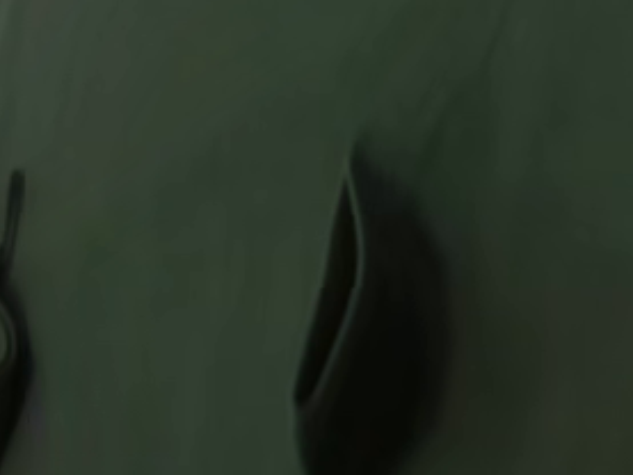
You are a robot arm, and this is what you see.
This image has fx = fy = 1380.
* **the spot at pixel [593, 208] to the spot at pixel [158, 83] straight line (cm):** 21
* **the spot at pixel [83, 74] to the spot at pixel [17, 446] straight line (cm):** 14
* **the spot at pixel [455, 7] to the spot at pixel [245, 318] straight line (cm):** 10
